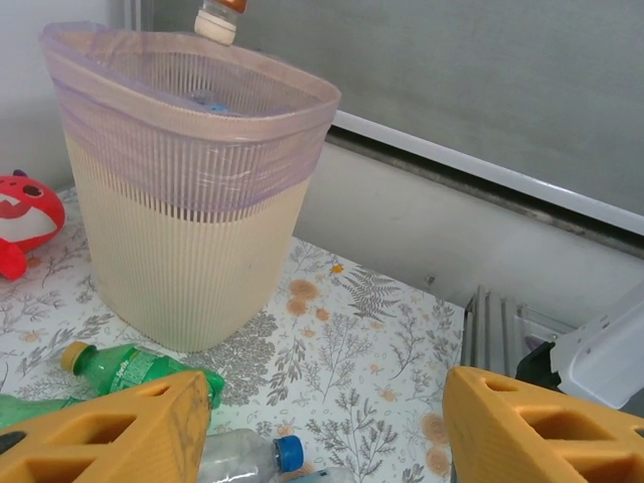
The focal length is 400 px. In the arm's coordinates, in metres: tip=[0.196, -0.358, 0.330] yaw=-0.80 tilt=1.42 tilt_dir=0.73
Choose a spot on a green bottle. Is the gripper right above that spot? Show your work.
Green bottle: at (16, 410)
Where the gripper would land: below the picture
Offset right in the picture: about -0.198 m
Offset up in the picture: about 0.129 m
Picture right, in the arm's axes = (cos(yaw), sin(yaw)) = (cos(-0.80), sin(-0.80)) = (0.697, -0.717)
Picture up, in the arm's axes = (-sin(yaw), cos(yaw)) = (0.717, 0.697)
Move = offset right * picture right + offset up * picture up = -0.198 * (0.697, -0.717) + 0.129 * (0.717, 0.697) = (-0.046, 0.232) m
Target = tip + move = (0.196, -0.358) + (-0.046, 0.232) = (0.150, -0.126) m
Length of the move = sqrt((-0.046)^2 + 0.232^2) = 0.237 m
Lined up (within 0.02 m)? 0.237 >= 0.02, so no
